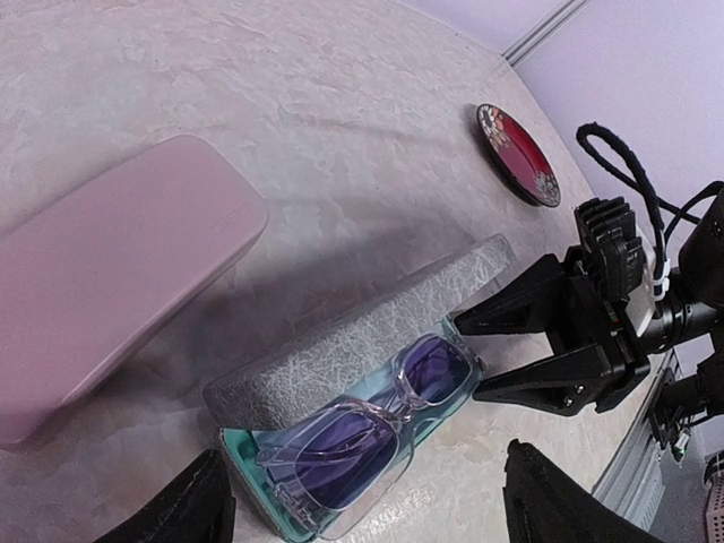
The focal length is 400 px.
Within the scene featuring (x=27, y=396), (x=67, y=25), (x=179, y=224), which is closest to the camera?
(x=27, y=396)

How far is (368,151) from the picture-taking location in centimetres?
31.1

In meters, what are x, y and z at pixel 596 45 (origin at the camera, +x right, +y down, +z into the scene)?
(0.507, -0.491, 0.667)

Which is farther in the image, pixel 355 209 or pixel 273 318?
pixel 355 209

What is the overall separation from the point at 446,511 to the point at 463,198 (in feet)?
0.87

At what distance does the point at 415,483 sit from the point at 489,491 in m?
0.06

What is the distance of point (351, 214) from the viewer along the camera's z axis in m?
0.27

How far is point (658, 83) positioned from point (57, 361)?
3.072ft

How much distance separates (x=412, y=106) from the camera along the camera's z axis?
38.8 centimetres

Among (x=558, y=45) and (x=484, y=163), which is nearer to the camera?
(x=484, y=163)

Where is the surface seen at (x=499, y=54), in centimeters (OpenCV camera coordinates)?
(30.0, -47.8, 75.7)

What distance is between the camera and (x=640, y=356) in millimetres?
187

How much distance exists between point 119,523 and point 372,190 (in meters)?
0.26

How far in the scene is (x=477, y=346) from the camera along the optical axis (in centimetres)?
28.3

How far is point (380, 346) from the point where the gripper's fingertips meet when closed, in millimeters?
42

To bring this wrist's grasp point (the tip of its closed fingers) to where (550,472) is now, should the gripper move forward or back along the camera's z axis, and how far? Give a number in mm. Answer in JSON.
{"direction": "back", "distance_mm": 20}

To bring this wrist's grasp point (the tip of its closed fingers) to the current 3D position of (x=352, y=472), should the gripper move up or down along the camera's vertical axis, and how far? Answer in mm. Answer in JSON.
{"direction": "down", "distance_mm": 36}

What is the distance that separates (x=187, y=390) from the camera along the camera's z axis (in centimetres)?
16.1

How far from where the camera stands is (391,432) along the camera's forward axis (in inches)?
6.92

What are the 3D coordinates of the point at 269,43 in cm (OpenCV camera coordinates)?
(-8.2, -20.1, 30.7)

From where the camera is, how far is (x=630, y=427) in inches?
15.21

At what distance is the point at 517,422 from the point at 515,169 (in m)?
0.31

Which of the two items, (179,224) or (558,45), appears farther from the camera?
(558,45)

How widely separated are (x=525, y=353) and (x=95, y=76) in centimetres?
38.3

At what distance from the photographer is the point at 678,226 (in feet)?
1.99

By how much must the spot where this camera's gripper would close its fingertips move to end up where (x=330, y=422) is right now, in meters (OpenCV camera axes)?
(-0.016, 0.016, 0.076)

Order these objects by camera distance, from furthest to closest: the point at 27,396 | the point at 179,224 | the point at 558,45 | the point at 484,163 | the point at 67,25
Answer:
the point at 558,45 → the point at 484,163 → the point at 67,25 → the point at 179,224 → the point at 27,396
